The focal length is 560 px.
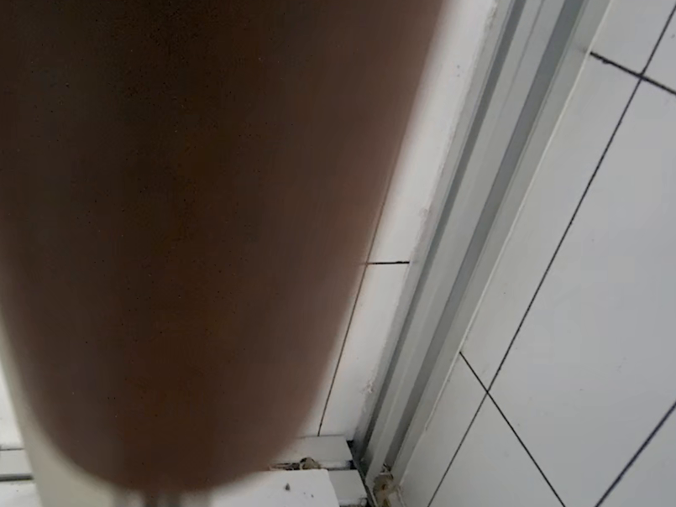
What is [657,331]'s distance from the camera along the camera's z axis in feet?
0.867

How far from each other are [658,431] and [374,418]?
185 mm

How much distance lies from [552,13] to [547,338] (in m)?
0.137

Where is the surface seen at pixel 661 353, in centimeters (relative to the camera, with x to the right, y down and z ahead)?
(11.5, 3.8, 26.3)

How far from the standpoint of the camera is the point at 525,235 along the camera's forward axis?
0.331 m

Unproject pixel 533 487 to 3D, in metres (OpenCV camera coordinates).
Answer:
(0.092, 0.111, 0.323)

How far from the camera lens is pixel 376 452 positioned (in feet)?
1.367

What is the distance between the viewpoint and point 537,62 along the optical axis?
29.9 centimetres

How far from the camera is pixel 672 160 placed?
10.28 inches

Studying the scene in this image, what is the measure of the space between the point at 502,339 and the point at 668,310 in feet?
0.312

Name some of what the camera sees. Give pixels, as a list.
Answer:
- wooden-handled spatula (159, 149)

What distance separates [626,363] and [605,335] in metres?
0.013

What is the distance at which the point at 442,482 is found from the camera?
39.6cm

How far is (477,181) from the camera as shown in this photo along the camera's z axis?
12.93 inches

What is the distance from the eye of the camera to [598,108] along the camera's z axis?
0.957 ft
